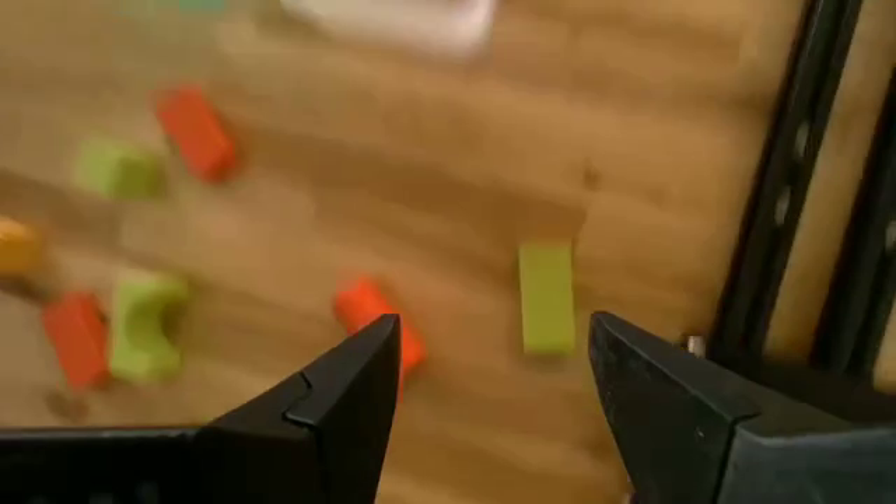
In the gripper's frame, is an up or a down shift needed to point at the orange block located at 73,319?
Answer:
down
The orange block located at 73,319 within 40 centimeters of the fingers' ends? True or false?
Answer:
True.
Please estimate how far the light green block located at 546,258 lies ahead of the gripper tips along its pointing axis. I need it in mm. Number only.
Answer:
155
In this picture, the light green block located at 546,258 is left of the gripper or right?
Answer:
right
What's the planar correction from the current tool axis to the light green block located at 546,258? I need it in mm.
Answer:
right 42, then down 41
